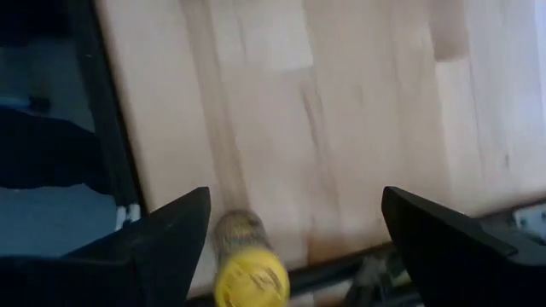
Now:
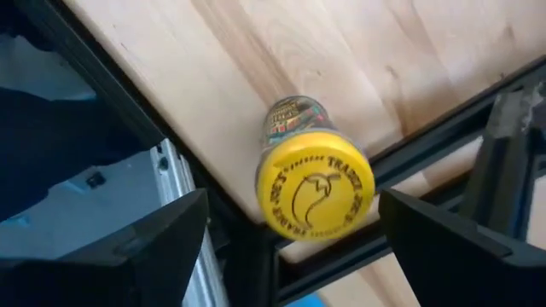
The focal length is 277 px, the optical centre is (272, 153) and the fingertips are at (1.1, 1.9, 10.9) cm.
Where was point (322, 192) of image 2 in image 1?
[260, 291]
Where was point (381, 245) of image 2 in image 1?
out of view
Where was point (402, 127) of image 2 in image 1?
[308, 256]
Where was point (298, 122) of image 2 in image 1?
[250, 236]
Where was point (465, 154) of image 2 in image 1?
[340, 290]
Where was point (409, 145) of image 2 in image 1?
[309, 271]
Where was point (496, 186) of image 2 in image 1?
out of view
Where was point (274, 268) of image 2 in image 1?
out of view
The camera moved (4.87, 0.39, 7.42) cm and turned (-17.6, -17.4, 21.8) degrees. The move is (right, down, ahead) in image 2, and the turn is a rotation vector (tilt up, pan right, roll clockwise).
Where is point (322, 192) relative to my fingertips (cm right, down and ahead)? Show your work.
Same point in image 1: (260, 291)
Lens distortion: small
Without the rotation = (260, 291) rotated by (17.6, 17.4, -21.8) degrees = (377, 182)
Disparity in x = 377 − 322 = 55 px
Pixels from centre = 377 − 272 = 105 px
Depth = (focal length × move right − pixels from centre × move ahead) ÷ disparity = (277 × 4.87 − 105 × 7.42) ÷ 55 = (1348.99 − 779.1) ÷ 55 = 569.89 ÷ 55 = 10.4 cm
Right of the camera = (x − centre x) × depth ÷ focal length = (322 − 272) × 10.4 ÷ 277 = 1.9 cm
Down from the camera = (y − centre y) × depth ÷ focal length = (192 − 153) × 10.4 ÷ 277 = 1.5 cm
Offset = (right, down, depth) − fingertips = (1.9, 1.5, 10.4) − (1.1, 1.9, 10.9) = (0.8, -0.4, -0.5) cm
Between the fingers? yes
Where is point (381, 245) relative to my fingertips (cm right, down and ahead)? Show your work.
Same point in image 1: out of view, so can't triangulate
Depth by eye ≈ 22.9 cm
Right of the camera = (x − centre x) × depth ÷ focal length = (381 − 272) × 22.9 ÷ 277 = 9.0 cm
Down from the camera = (y − centre y) × depth ÷ focal length = (245 − 153) × 22.9 ÷ 277 = 7.6 cm
Offset = (right, down, depth) − fingertips = (9.0, 7.6, 22.9) − (1.1, 1.9, 10.9) = (7.9, 5.7, 12.0) cm
Between the fingers? no
